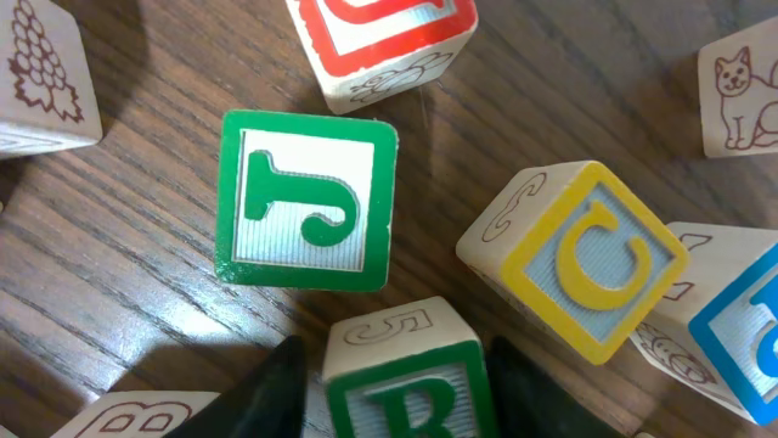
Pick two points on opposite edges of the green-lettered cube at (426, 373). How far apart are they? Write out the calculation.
Real size ≈ 2.9 cm
Endpoints: (327, 393), (483, 363)
Apparent size = √((483 − 327)² + (393 − 363)²) = 159 px
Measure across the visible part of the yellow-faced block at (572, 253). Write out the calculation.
Real size ≈ 3.0 cm
Endpoints: (526, 308), (628, 189)
Apparent size = √((628 − 526)² + (308 − 189)²) = 157 px
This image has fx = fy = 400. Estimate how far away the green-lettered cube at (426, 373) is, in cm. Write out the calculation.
Distance = focal length × real size ÷ apparent size = 400 × 2.9 ÷ 159 = 7.3 cm
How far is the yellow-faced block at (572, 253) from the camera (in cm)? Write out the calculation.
Distance = focal length × real size ÷ apparent size = 400 × 3.0 ÷ 157 = 7.6 cm
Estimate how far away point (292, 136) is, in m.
0.07
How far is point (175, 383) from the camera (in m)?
0.10
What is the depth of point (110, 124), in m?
0.09
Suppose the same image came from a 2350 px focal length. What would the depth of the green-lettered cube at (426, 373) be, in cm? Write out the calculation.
Distance = focal length × real size ÷ apparent size = 2350 × 2.9 ÷ 159 = 42.9 cm
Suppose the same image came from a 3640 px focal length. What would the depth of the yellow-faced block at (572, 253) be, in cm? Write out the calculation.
Distance = focal length × real size ÷ apparent size = 3640 × 3.0 ÷ 157 = 69.6 cm
